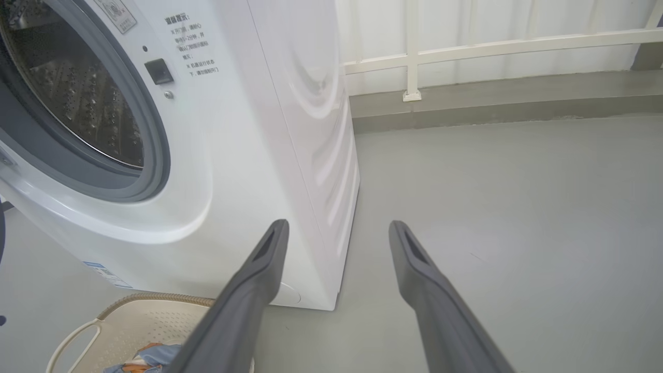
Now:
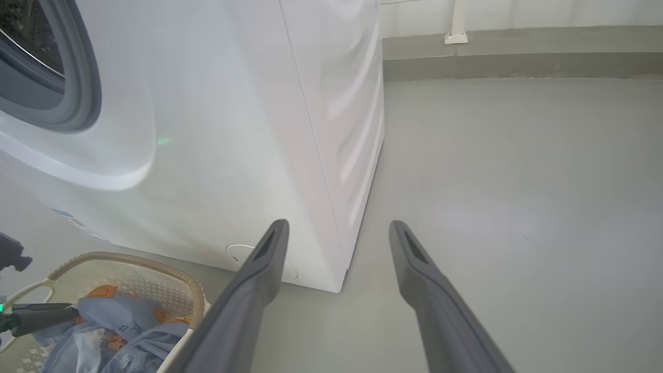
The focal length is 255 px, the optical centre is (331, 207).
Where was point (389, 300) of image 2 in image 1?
[373, 313]
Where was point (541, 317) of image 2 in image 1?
[486, 313]
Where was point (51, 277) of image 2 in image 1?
[99, 318]
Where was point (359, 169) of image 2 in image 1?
[341, 212]
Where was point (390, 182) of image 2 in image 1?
[367, 219]
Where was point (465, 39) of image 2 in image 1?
[419, 97]
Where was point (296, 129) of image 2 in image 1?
[298, 199]
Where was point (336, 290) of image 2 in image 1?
[331, 308]
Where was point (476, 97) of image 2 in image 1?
[431, 143]
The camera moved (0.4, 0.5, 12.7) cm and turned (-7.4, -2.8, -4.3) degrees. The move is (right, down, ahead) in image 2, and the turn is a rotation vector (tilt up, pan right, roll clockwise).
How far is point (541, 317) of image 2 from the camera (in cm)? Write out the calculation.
Same point in image 1: (486, 313)
Lens distortion: too large to triangulate
Depth ≈ 33.6 cm
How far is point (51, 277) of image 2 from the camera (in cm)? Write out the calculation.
Same point in image 1: (99, 318)
Lens distortion: too large to triangulate
Depth ≈ 34.9 cm
